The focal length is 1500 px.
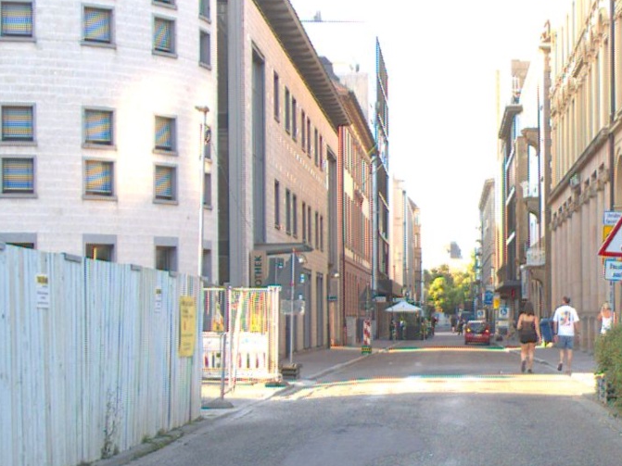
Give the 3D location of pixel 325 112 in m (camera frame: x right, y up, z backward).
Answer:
(0.76, 5.74, -75.89)

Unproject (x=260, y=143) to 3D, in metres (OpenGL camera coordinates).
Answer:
(-1.65, 2.79, -50.01)

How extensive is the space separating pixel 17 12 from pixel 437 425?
20.6 metres

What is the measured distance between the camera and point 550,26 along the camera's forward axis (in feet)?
252

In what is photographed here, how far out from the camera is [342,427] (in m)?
21.5

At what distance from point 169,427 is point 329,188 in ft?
195

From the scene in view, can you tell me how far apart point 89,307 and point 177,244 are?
2402 centimetres

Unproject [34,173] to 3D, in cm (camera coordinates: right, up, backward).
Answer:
(-667, 136, -3769)

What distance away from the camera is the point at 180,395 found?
20.6 m

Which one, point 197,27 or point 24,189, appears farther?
point 197,27

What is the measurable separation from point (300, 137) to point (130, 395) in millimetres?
44833

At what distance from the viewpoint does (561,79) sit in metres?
69.8

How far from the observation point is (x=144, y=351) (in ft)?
59.0

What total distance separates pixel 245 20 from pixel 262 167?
20.0 ft

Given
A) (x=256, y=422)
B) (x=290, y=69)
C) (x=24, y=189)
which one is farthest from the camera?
(x=290, y=69)

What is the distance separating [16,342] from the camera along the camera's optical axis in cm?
1296

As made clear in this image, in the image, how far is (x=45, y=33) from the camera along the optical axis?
37768 millimetres

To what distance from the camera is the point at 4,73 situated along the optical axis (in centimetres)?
3755

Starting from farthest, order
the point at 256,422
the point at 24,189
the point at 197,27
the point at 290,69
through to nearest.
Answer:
the point at 290,69
the point at 197,27
the point at 24,189
the point at 256,422

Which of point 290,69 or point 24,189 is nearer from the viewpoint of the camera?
point 24,189

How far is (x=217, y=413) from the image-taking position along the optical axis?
2541cm

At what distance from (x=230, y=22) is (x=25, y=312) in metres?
32.9
